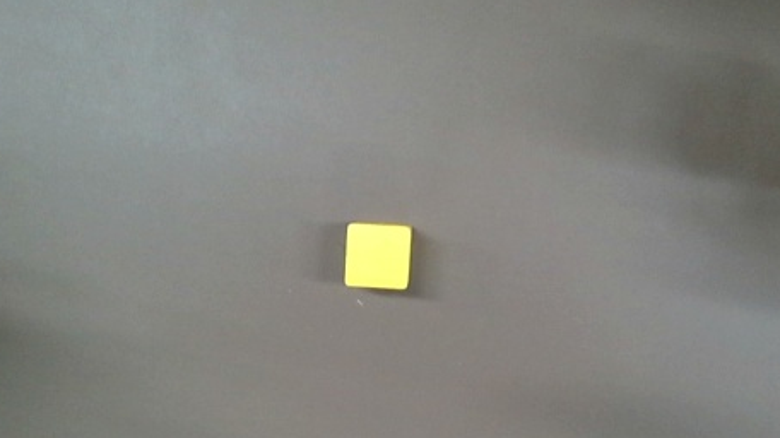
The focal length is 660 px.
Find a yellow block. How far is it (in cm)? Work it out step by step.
Location: (380, 247)
Edges: (376, 289), (380, 224)
Apparent span = √((380 − 376)² + (289 − 224)²) = 65 px
Physical span ≈ 5.0 cm
Depth = focal length × physical span / apparent span = 660 × 5.0 / 65 = 50.8 cm
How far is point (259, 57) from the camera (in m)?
0.543
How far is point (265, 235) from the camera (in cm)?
56.1
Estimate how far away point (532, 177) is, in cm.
55.2
